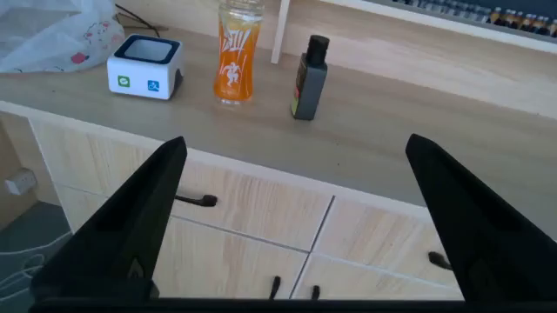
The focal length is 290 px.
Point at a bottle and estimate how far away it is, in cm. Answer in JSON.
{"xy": [312, 69], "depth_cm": 44.6}
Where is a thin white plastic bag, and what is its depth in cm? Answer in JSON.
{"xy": [61, 34], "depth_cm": 47.4}
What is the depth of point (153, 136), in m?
0.391
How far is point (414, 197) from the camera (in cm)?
39.8
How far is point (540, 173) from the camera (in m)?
0.519
